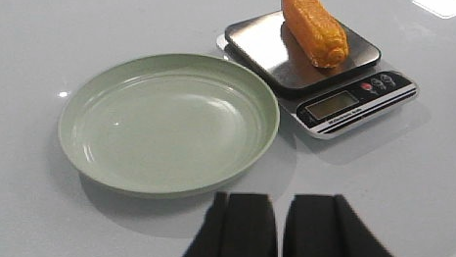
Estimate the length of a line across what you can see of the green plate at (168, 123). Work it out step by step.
Actual span ≈ 19.1 cm
Opposite edges: (58, 125), (278, 125)
Span in pixels = 278 − 58 = 220 px
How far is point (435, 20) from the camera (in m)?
0.678
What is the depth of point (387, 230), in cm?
39.5
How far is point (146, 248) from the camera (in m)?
0.366
